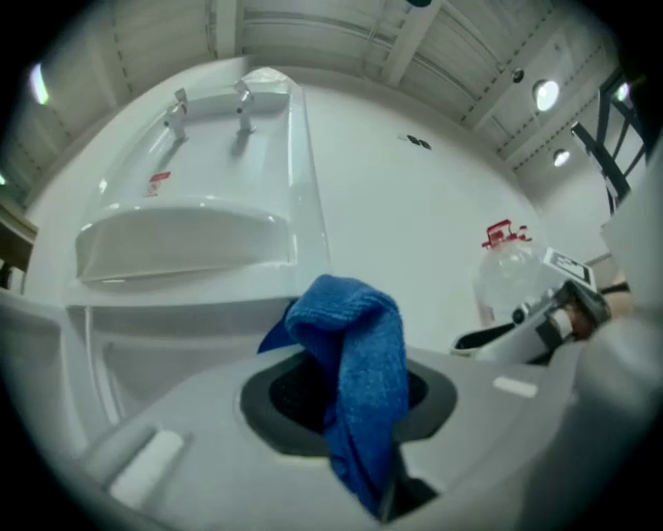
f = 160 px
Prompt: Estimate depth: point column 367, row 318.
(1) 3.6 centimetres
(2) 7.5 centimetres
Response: 2

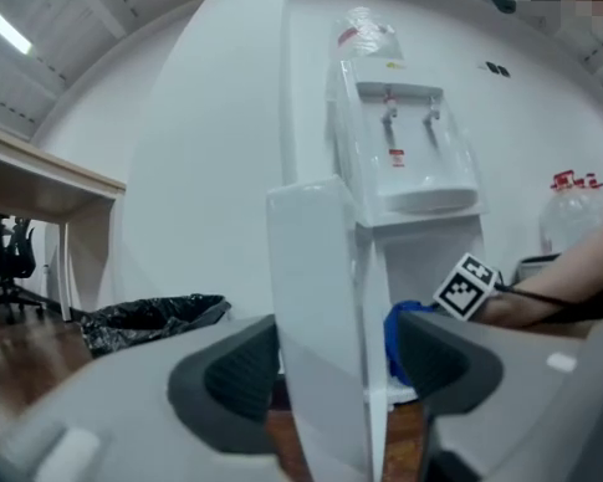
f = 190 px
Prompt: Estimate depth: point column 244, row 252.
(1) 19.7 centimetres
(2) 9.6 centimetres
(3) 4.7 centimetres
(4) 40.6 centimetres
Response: 4

